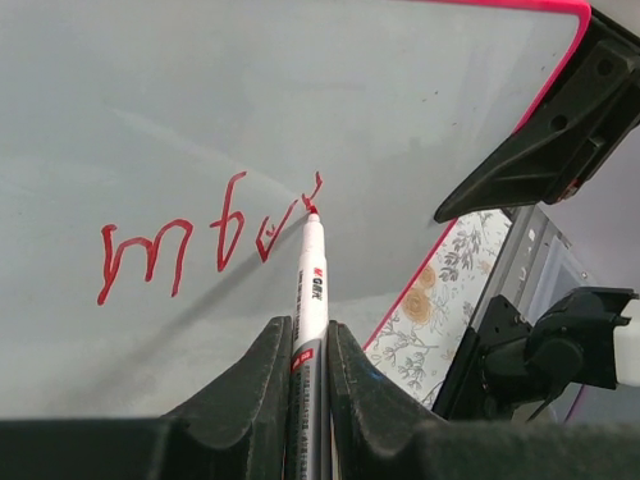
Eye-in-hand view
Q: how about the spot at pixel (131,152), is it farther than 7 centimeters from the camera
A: Yes
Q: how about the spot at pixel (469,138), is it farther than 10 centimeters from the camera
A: Yes
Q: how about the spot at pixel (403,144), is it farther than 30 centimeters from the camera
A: No
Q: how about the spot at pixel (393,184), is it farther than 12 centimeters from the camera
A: Yes
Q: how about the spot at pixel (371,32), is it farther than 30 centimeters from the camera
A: No
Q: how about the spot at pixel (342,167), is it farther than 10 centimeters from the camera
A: Yes
